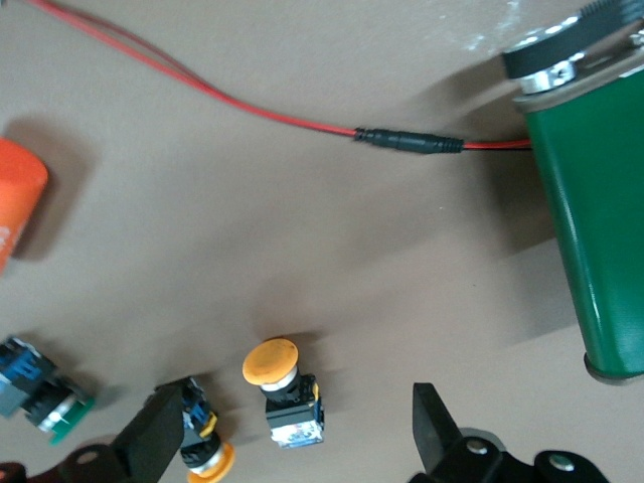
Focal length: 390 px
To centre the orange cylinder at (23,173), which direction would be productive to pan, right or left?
left
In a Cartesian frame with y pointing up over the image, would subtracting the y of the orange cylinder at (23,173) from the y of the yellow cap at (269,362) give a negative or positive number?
negative
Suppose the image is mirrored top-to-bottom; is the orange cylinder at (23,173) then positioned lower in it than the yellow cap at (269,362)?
yes
